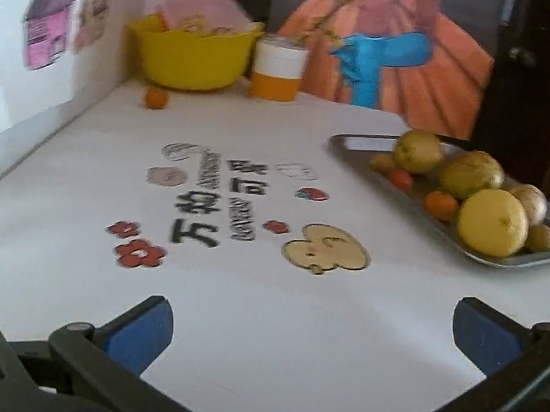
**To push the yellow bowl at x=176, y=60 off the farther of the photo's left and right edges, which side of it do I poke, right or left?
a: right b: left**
b: left

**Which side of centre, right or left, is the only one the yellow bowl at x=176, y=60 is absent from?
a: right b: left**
a: right

